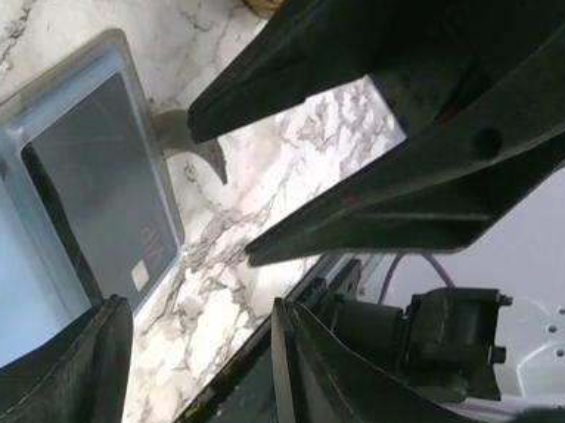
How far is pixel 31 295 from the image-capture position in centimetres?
17.3

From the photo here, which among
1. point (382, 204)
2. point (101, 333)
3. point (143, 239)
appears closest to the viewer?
point (101, 333)

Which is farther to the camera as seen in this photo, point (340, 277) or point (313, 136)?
point (340, 277)

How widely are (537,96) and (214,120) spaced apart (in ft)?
0.360

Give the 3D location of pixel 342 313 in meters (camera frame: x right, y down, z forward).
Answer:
(0.052, 0.089, 0.507)

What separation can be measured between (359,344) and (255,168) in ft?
0.680

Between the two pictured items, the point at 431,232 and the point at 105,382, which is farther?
the point at 431,232

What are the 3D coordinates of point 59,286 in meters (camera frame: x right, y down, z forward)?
(-0.074, 0.025, 0.186)

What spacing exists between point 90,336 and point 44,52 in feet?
0.376

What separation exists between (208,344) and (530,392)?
0.253 metres

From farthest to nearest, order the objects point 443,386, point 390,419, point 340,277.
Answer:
point 340,277
point 443,386
point 390,419

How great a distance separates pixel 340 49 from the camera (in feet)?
0.709

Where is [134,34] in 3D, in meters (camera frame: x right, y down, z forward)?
(-0.059, -0.070, 0.229)

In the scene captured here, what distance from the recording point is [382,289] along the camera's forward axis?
741 mm

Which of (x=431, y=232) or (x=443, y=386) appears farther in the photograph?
(x=443, y=386)

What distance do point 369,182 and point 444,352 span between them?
30.6 centimetres

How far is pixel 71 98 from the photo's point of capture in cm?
18.0

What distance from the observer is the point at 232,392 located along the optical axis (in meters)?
0.359

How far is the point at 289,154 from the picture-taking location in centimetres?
40.4

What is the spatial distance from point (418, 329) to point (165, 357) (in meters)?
0.251

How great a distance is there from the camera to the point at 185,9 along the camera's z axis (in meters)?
0.262

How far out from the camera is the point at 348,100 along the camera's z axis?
0.530 meters

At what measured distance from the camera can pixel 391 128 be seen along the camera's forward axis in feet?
2.355
